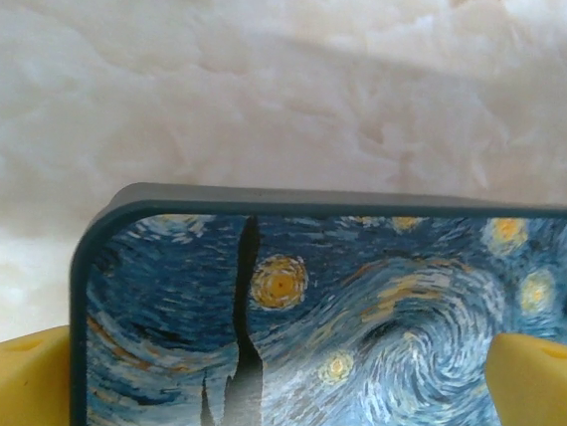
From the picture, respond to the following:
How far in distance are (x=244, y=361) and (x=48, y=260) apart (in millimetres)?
92

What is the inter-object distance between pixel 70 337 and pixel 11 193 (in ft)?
0.252

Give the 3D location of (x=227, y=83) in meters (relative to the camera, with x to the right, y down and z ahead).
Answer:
(-0.022, -0.050, 0.151)

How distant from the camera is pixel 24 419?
72mm

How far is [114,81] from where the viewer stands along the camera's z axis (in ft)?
0.450

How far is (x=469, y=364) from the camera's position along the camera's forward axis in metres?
0.112

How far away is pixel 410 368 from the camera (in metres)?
0.105

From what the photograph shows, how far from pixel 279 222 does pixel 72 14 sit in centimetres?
10.8

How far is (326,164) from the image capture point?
0.559 feet

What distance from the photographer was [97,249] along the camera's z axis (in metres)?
0.073

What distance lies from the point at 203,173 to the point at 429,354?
100 millimetres

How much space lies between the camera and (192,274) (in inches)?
3.12

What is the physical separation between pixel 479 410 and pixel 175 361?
3.70 inches

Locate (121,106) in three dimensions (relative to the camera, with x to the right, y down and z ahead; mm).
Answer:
(-58, -38, 139)

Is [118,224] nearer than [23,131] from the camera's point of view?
Yes

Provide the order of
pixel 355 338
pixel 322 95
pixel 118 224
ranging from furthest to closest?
pixel 322 95, pixel 355 338, pixel 118 224

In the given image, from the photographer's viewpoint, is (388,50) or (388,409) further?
(388,50)

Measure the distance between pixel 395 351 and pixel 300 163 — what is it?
0.088 meters

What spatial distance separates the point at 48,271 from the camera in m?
0.139

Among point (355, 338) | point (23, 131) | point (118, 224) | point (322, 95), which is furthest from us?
point (322, 95)

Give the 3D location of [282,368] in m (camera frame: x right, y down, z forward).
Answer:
(0.000, 0.036, 0.091)

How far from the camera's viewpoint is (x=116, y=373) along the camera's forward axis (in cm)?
7.7

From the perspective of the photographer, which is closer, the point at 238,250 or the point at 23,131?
the point at 238,250
